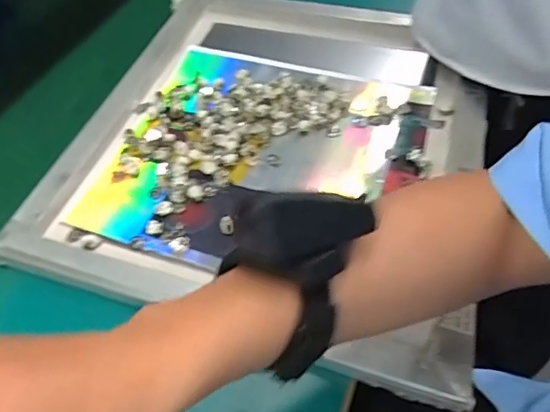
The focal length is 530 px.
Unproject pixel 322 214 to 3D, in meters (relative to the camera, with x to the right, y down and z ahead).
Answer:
(0.022, 0.004, 0.255)

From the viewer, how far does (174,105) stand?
2.067 ft

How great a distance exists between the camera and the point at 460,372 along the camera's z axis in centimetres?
40.8

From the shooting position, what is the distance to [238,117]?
1.940ft

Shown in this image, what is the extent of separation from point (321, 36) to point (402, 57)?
112mm

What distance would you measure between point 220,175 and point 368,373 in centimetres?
24.2

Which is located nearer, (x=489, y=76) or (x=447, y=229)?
(x=447, y=229)

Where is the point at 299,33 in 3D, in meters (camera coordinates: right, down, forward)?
(0.032, -0.243, 0.747)

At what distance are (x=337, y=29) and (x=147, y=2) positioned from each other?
29.3 cm

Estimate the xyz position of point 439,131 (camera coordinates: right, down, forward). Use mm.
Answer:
(181, -84, 618)

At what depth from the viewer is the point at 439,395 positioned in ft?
1.315

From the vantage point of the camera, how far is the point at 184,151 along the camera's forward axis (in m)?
0.567

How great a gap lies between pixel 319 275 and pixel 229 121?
14.42 inches

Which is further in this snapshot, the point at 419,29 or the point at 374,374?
the point at 419,29

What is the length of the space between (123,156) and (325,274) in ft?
1.205

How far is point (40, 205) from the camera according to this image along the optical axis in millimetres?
503

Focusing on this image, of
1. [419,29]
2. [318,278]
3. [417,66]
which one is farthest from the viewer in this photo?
[417,66]

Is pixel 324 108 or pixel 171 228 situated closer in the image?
pixel 171 228

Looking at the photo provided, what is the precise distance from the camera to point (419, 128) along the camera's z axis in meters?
0.619

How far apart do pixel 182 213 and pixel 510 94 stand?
0.376 m

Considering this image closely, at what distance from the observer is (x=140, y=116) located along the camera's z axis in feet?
2.042

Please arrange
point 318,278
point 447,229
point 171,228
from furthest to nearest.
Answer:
1. point 171,228
2. point 447,229
3. point 318,278

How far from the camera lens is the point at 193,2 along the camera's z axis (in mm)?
771
